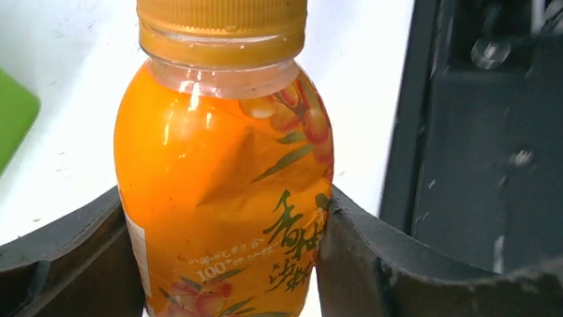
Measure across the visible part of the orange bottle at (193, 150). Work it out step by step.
Physical span ≈ 5.5 cm
Edge pixels: (114, 150), (333, 150)
Span in the image = 333 − 114 = 219 px
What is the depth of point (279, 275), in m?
0.111
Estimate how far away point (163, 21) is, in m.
0.083
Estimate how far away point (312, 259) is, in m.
0.120
